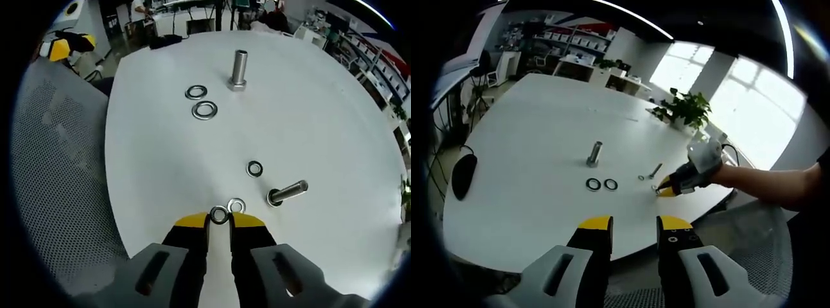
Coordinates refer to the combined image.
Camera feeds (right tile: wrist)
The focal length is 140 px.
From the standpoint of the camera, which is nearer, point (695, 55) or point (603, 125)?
point (603, 125)

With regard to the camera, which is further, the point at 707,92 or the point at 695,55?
the point at 695,55

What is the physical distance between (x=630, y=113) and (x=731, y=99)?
8.773ft

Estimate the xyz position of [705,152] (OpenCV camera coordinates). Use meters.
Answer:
(0.156, -0.010, 0.259)

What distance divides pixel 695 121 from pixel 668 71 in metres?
3.746

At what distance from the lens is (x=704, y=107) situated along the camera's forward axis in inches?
36.76

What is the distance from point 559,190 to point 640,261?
0.218 meters

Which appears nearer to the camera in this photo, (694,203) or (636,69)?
(694,203)

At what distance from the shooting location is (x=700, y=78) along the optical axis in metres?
2.702

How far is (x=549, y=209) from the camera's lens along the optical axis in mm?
206

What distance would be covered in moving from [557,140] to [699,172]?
388 mm

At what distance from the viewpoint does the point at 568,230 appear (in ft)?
0.647

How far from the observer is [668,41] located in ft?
12.011

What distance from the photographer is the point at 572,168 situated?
1.009ft

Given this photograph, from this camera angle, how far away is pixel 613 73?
118.15 inches

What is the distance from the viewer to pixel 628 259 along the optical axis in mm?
203

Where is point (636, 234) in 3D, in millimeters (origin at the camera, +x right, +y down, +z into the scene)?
(10, 164, 254)
